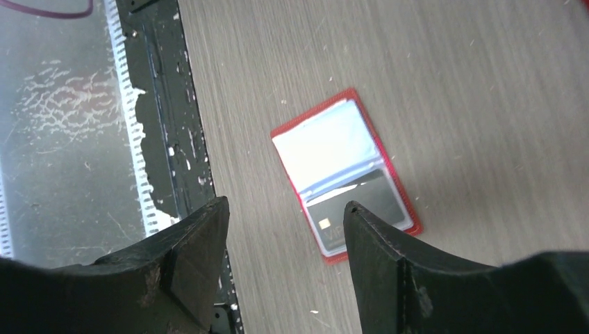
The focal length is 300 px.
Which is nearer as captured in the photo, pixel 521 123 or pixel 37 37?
pixel 521 123

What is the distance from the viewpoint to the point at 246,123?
356mm

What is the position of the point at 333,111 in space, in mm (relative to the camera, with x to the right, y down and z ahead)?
(43, -60, 307)

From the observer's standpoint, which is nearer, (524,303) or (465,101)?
(524,303)

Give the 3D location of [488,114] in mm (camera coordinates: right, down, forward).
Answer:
(174, -49, 262)

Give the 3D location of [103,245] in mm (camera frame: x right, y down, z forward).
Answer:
(-284, 113, 449)

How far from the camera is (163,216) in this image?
403mm

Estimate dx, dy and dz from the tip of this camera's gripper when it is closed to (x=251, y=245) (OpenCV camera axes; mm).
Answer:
(-44, 70, 207)

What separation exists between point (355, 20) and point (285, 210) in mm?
213

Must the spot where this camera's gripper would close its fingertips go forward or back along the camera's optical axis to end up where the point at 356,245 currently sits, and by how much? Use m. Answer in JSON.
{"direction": "back", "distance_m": 0.029}

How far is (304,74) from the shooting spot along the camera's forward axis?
32.8 cm

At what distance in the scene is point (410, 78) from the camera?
286 mm

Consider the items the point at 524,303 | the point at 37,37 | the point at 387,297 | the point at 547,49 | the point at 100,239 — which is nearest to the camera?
the point at 524,303

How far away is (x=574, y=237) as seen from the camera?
0.24 meters

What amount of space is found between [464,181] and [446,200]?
0.02m

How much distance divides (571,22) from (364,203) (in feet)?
0.73

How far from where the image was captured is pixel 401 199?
284 millimetres

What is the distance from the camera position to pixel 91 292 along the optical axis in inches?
1.91

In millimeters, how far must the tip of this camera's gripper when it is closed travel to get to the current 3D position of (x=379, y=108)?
191

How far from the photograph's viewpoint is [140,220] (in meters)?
0.42

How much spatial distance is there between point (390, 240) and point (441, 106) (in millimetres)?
227

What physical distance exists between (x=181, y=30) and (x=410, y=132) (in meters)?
0.32

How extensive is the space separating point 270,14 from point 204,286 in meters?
0.32

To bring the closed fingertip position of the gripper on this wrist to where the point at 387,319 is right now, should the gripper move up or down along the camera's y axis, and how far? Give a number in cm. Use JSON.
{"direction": "down", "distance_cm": 2.4}

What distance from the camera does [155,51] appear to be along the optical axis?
16.08 inches

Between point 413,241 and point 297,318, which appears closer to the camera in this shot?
point 413,241

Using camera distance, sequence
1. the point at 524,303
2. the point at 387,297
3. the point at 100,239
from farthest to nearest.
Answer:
the point at 100,239
the point at 387,297
the point at 524,303
